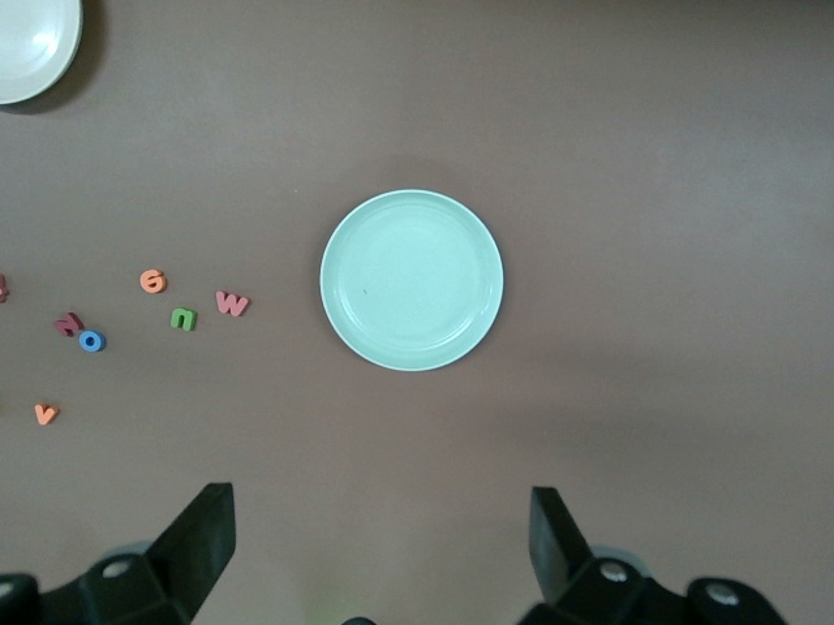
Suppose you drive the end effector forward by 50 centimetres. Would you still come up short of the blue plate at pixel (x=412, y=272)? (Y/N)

N

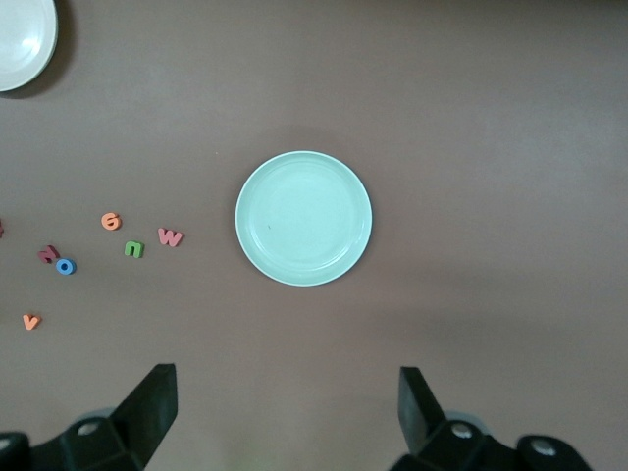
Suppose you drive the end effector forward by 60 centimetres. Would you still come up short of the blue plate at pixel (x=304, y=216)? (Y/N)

N

